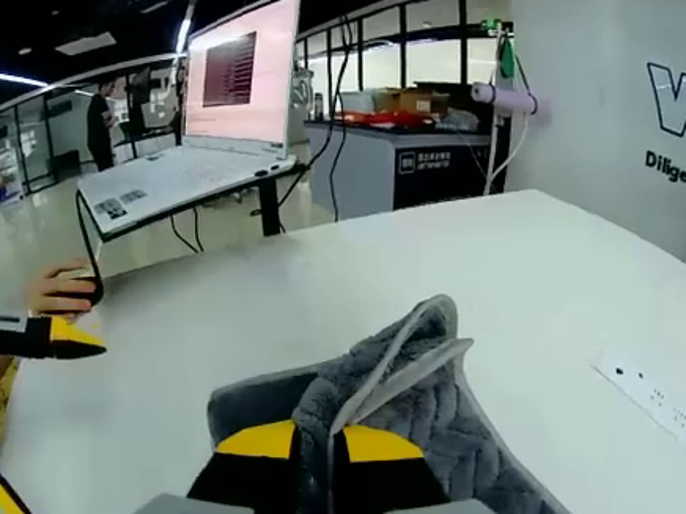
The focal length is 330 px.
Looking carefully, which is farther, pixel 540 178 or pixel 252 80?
pixel 540 178

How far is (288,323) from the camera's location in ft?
1.087

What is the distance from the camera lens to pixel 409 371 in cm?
11.8

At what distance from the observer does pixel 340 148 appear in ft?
7.182

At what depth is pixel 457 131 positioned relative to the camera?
2065 millimetres

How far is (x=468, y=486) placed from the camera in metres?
0.135

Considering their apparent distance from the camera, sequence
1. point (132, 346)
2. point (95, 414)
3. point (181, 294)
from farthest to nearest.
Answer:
point (181, 294) → point (132, 346) → point (95, 414)

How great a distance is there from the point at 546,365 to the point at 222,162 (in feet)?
1.510

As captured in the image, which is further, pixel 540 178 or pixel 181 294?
pixel 540 178

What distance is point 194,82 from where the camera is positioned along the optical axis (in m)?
0.513

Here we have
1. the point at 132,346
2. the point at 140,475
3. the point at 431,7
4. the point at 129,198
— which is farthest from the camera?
the point at 431,7

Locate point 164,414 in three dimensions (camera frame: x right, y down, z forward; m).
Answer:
(-0.143, 0.129, 0.218)

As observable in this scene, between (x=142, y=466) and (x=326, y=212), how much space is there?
2.625m

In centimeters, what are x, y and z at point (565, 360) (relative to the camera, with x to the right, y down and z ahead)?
(23.0, 10.3, 27.0)

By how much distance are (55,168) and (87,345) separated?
616.4 cm

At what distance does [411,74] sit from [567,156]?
238.3cm

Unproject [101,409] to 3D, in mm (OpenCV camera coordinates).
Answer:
(-207, 133, 207)

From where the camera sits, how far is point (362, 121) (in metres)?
2.115

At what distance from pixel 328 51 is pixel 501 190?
161.06 inches

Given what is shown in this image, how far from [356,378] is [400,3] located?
14.874 feet

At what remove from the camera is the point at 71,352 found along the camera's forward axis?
182 mm

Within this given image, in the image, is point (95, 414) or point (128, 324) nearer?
point (95, 414)

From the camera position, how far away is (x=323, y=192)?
2.782 meters
